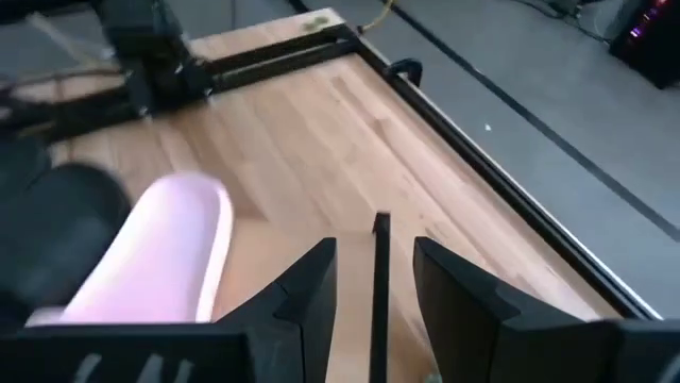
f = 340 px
Distance from the claw tips to the thin black frame bar @ (x=379, y=261) is estimated at 15.0 centimetres.
